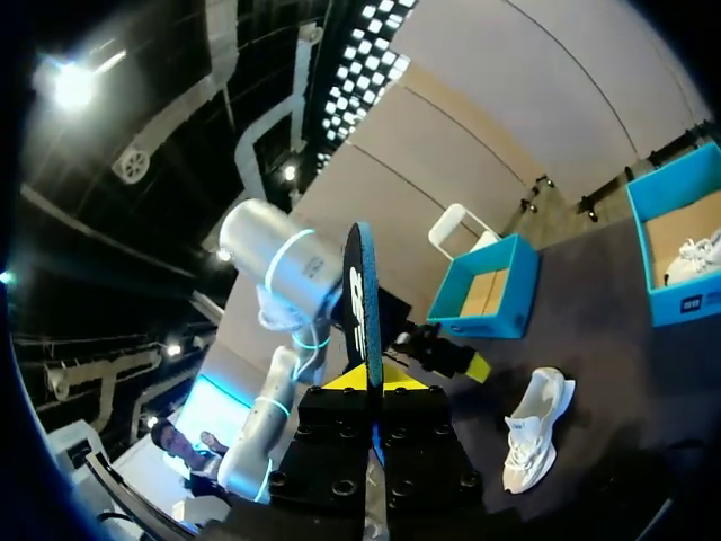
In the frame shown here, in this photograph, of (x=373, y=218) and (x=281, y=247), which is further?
(x=373, y=218)

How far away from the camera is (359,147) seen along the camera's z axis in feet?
6.364

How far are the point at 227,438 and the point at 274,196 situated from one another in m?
5.406

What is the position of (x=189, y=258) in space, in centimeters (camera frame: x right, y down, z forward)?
(-449.4, -44.7, 440.2)

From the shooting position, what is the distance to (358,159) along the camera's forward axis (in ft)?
6.451

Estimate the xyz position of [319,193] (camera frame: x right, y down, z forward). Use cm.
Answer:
(-50.7, -74.2, 196.7)

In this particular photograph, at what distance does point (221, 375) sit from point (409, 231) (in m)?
2.174

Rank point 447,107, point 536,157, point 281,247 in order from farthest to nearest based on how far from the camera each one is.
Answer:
point 447,107
point 536,157
point 281,247

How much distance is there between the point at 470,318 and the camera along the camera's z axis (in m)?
0.660

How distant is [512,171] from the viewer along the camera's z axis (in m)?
2.019

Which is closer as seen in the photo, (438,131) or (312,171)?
(438,131)

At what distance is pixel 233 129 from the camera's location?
325.5cm

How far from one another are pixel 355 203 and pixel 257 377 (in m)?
1.788

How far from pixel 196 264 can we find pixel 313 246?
20.580 ft

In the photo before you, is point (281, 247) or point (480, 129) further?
point (480, 129)

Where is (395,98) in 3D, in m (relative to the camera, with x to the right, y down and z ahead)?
(0.183, -1.697, 1.786)

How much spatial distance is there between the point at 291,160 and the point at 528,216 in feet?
17.514

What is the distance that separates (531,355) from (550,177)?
59.85 inches

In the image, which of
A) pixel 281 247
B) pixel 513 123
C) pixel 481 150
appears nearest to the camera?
pixel 281 247

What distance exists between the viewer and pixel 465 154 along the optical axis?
1974 millimetres

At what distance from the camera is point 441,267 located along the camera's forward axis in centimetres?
220.4

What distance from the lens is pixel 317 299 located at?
0.251 m

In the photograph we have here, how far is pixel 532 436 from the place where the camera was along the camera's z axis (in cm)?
28.9
